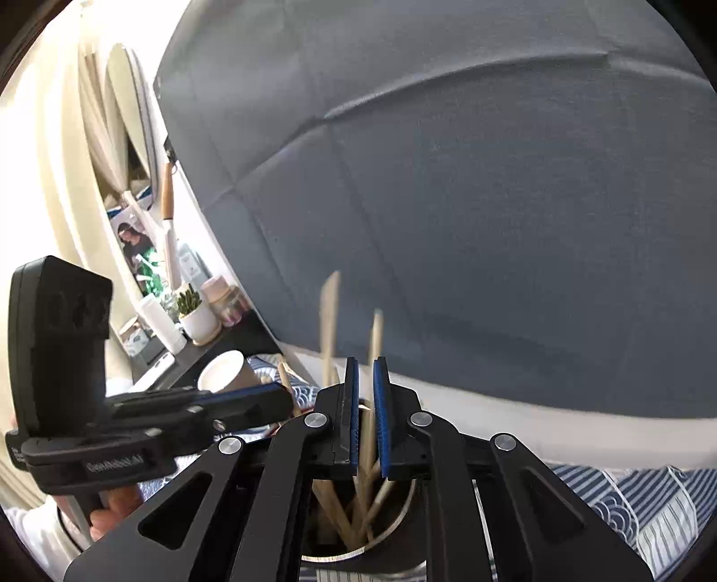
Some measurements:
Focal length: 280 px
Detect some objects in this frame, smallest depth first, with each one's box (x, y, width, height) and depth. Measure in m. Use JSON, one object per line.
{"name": "white cup", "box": [198, 350, 63, 43], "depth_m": 0.404}
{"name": "white bottle", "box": [138, 294, 49, 61], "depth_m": 0.487}
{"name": "potted succulent plant", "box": [177, 284, 44, 61], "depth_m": 0.495}

